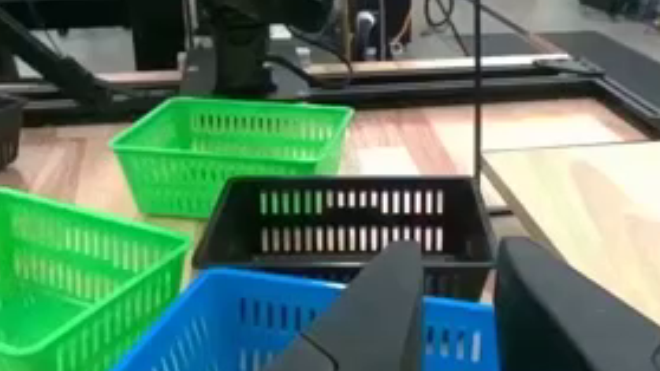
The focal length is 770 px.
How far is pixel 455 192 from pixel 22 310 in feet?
0.865

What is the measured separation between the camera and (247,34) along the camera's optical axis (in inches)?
28.35

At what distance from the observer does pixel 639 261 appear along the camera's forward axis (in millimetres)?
392

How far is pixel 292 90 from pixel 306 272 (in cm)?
38.1

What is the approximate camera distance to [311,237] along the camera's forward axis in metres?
0.489

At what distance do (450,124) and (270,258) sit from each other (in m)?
0.274

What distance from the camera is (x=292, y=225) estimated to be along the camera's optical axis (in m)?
0.487

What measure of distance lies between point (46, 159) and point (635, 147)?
49.1 centimetres

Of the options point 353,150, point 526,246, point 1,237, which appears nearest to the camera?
point 526,246

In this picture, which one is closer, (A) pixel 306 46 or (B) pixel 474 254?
(B) pixel 474 254

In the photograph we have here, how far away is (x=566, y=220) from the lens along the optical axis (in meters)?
0.434

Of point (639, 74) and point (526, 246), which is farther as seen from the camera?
point (639, 74)

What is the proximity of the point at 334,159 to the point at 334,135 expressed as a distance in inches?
0.72

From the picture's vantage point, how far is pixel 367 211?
1.577 feet

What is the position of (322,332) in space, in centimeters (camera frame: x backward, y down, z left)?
(-7.5, 1.4, 0.1)

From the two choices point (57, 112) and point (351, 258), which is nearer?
point (351, 258)

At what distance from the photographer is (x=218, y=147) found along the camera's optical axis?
25.45 inches

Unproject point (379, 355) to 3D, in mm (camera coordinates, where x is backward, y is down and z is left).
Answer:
(-70, 15, -5)

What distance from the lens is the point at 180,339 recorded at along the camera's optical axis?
34.7cm

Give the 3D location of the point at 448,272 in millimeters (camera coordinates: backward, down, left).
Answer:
(-381, 43, -60)

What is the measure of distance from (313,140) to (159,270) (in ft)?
0.811

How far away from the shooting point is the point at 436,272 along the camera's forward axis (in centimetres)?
38.2

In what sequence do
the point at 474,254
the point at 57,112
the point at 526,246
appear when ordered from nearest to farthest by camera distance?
the point at 526,246 < the point at 474,254 < the point at 57,112
